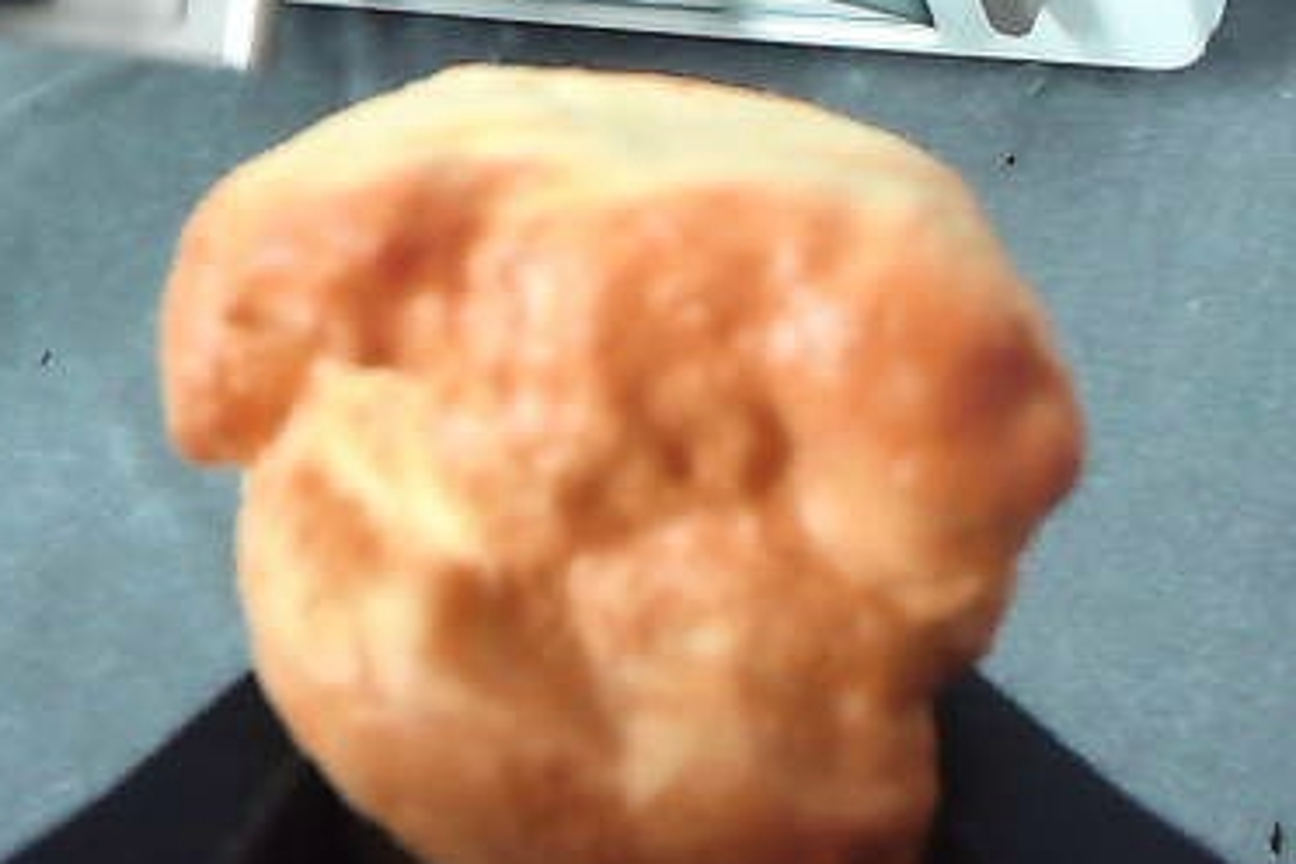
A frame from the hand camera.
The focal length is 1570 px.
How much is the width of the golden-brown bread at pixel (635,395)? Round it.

5 centimeters

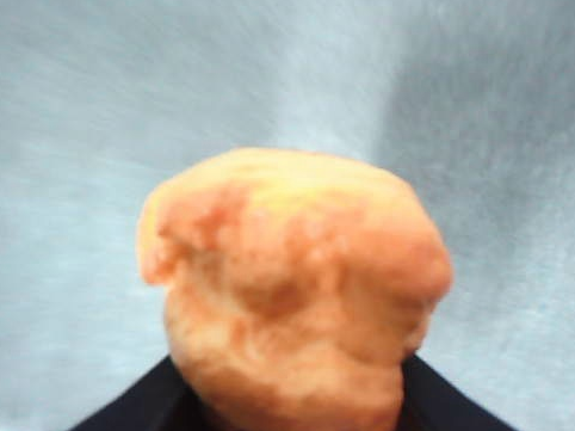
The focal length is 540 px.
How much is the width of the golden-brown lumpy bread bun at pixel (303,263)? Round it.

5 centimeters

